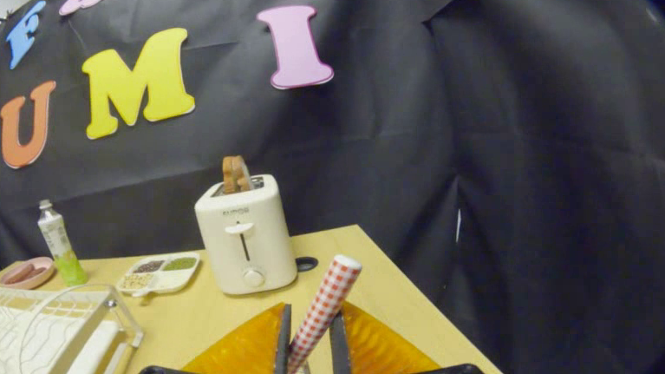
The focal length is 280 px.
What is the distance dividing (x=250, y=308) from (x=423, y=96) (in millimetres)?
709

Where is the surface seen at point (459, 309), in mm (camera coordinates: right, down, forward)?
(438, 464, 784)

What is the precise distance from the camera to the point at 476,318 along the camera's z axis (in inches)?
27.44

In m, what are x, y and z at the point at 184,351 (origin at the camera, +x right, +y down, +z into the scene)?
(-0.179, 0.232, 0.249)

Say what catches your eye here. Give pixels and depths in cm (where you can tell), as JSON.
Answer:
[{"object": "toaster", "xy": [246, 236], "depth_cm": 35.2}, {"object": "table", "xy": [394, 300], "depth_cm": 32.8}, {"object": "checked red-and-white handle", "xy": [322, 310], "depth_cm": 11.2}, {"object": "white dish rack", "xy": [38, 340]}]

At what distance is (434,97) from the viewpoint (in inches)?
28.30

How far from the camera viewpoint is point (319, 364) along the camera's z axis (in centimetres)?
22.5

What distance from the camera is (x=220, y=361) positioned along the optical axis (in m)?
0.08

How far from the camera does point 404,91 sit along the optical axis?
701 mm

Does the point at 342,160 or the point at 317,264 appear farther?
the point at 342,160

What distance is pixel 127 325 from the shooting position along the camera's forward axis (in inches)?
10.60

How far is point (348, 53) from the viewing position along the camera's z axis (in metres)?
0.66

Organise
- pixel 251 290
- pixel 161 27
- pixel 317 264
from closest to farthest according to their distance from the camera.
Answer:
pixel 251 290, pixel 317 264, pixel 161 27

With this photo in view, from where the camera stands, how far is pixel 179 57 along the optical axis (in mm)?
570

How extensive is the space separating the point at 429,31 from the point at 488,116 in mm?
371

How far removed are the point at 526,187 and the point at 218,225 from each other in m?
0.61

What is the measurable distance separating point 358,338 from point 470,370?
0.05 meters
